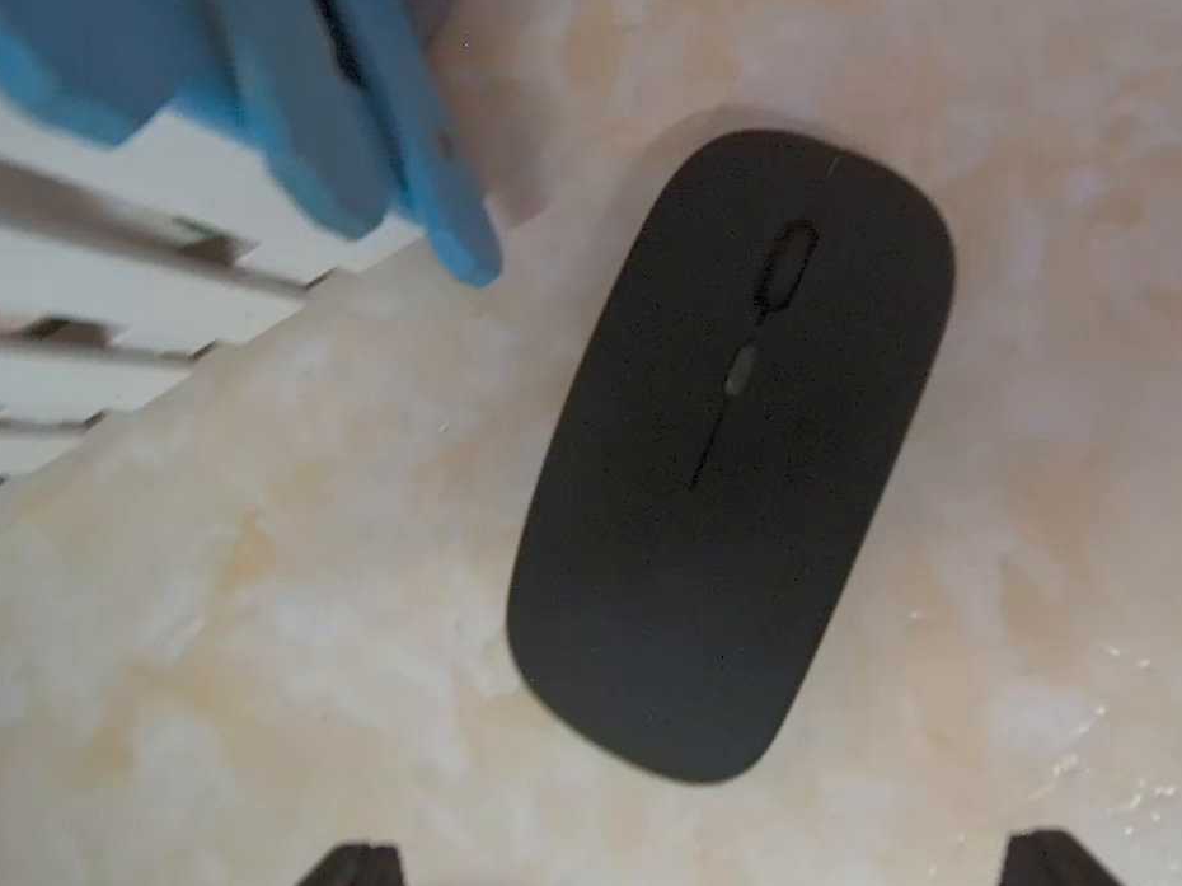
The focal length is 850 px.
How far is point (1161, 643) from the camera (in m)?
0.15
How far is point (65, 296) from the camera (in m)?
0.14
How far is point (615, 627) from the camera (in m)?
0.16
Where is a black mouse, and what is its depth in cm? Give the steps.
Pixel: (763, 345)
Edge pixels: (600, 745), (845, 151)
Apparent size = sqrt((845 - 600)**2 + (745 - 151)**2) = 643 px
Actual size ~ 11.1 cm
Distance from the camera = focal length * actual size / apparent size = 850 * 11.1 / 643 = 14.7 cm
